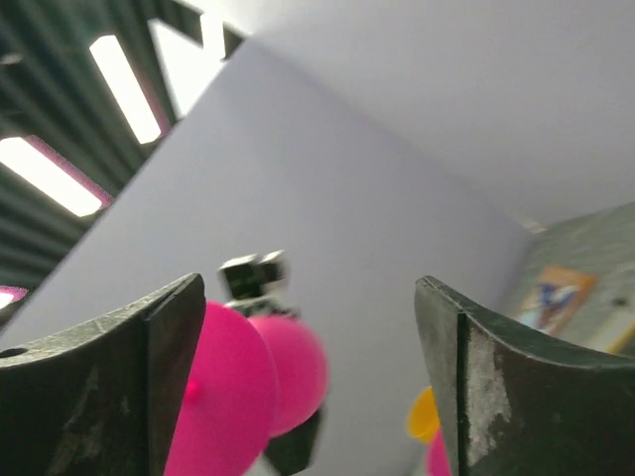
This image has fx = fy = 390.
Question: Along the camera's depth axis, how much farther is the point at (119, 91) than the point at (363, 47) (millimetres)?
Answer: About 1730 millimetres further away.

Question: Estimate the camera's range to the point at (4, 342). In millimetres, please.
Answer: Depth: 802 millimetres.

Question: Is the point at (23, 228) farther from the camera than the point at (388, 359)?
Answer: yes

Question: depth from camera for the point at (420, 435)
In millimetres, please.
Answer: Close to 560 millimetres.

